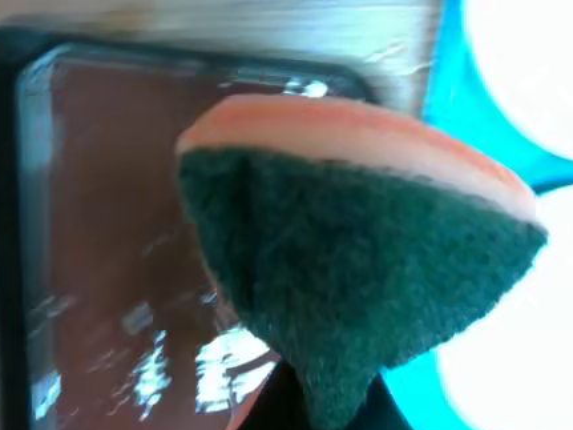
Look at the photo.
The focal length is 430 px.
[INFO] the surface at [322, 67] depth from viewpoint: 240 millimeters.
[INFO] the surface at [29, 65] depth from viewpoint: 229 millimeters.
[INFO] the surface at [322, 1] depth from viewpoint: 232 millimeters.
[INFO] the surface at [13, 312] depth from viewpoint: 254 millimeters.
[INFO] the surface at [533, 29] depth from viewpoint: 237 millimeters.
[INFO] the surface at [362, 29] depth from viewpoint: 237 millimeters.
